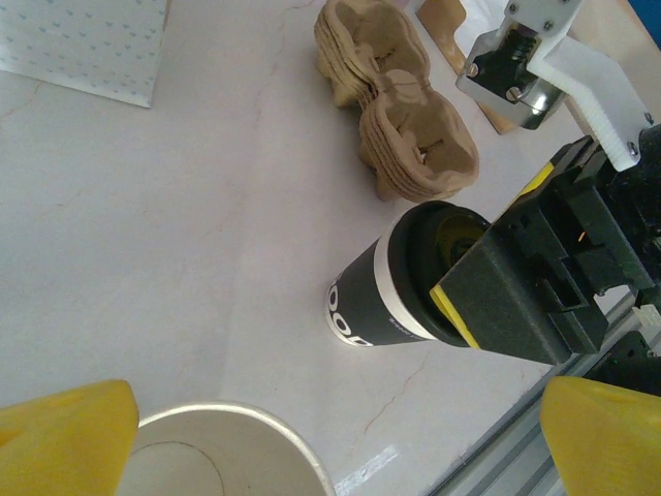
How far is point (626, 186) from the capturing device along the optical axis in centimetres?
14.7

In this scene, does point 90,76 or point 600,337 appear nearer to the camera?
point 600,337

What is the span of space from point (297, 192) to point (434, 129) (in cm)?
15.2

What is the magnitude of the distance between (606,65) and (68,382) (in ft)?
1.034

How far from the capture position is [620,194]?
0.468ft

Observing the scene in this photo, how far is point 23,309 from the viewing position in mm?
237

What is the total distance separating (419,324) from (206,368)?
146 millimetres

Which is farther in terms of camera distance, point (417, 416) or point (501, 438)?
point (501, 438)

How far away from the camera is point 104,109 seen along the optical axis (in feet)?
0.995

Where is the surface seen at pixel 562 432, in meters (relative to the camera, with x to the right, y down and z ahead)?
(0.050, 0.040, 0.086)

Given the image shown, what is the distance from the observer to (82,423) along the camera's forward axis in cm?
7.6

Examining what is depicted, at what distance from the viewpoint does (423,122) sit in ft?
1.308

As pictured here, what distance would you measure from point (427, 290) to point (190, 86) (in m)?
0.268

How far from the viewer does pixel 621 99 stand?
0.157m

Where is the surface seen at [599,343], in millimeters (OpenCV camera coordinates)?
(102, 36, 153)

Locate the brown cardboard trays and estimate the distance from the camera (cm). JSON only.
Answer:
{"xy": [398, 114], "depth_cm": 37.6}

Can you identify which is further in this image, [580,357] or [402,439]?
[580,357]

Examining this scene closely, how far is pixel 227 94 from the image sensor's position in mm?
360
